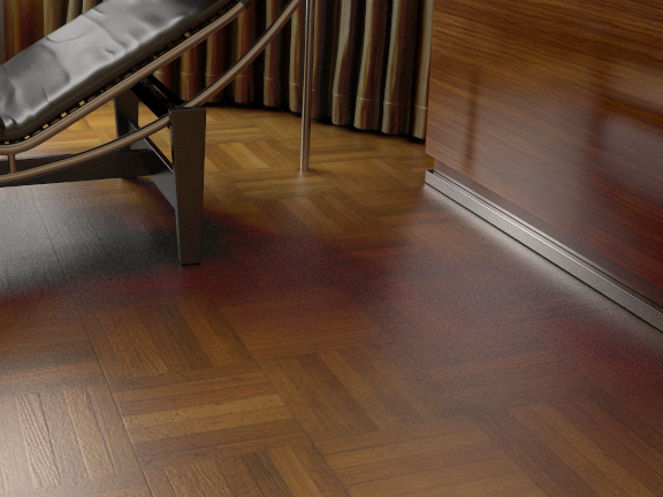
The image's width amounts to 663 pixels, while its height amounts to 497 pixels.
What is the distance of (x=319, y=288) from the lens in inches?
82.4

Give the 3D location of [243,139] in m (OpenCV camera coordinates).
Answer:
(-0.27, -0.33, 3.08)

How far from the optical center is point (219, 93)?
3.43 metres

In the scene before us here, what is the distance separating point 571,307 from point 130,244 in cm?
93

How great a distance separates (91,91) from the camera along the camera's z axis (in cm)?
198

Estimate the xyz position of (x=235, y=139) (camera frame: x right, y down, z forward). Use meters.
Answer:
(-0.29, -0.33, 3.07)

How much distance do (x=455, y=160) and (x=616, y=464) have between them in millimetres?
1140

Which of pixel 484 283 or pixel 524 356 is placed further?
pixel 484 283

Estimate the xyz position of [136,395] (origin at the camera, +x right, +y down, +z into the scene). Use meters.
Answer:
(-0.31, 0.23, 1.67)

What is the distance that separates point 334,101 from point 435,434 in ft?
5.72

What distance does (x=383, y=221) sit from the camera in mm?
2473

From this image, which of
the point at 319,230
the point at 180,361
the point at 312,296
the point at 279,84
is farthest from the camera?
the point at 279,84

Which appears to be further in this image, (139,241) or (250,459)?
(139,241)

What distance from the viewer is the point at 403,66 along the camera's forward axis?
3.06m

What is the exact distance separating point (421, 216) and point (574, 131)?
0.51 meters

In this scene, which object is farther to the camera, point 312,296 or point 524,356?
point 312,296

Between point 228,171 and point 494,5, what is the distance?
867mm

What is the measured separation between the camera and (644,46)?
1.90 metres

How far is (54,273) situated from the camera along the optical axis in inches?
82.1

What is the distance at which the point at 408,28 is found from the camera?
3.02 meters

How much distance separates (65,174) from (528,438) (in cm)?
122

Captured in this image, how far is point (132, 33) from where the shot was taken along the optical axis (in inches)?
82.0

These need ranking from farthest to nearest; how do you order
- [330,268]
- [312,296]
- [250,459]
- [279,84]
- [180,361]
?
[279,84] → [330,268] → [312,296] → [180,361] → [250,459]
